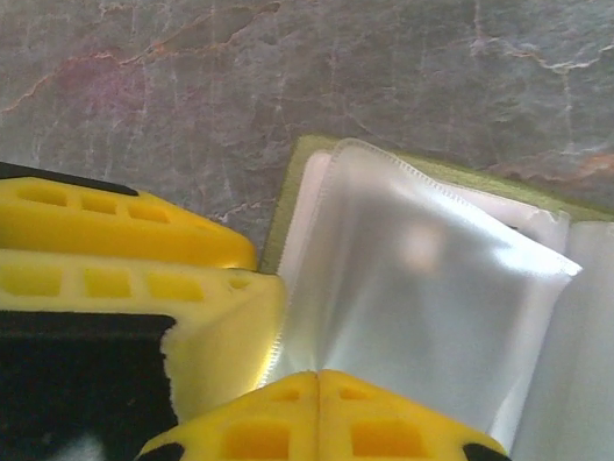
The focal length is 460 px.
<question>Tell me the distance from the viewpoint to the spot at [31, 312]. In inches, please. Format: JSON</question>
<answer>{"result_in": 2.6}</answer>
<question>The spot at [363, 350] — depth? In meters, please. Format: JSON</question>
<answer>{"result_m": 0.136}</answer>
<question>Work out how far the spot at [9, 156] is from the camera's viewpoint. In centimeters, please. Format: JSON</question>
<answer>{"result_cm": 27.5}</answer>
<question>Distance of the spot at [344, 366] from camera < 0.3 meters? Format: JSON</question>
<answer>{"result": true}</answer>
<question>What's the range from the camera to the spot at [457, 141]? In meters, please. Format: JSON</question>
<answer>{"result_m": 0.136}</answer>
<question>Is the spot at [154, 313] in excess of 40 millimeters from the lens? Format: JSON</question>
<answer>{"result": true}</answer>
